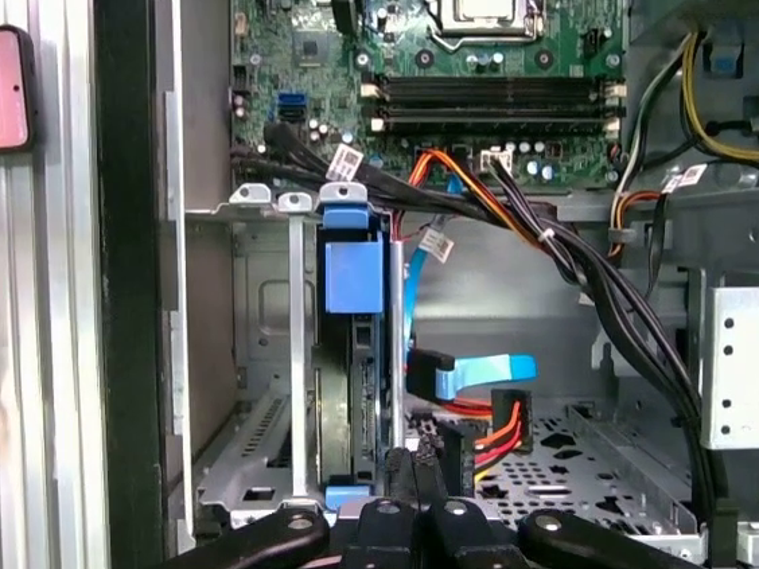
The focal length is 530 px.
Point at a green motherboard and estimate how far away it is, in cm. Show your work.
Pixel: (294, 54)
Edges: (233, 61), (622, 61)
Size in the image = 622 - 233 = 389 px
Real size ≈ 24.3 cm
Distance = focal length * real size / size in the image = 530 * 24.3 / 389 = 33.1 cm
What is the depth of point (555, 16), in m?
0.331
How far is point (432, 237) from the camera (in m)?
0.301
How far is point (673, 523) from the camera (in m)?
0.217
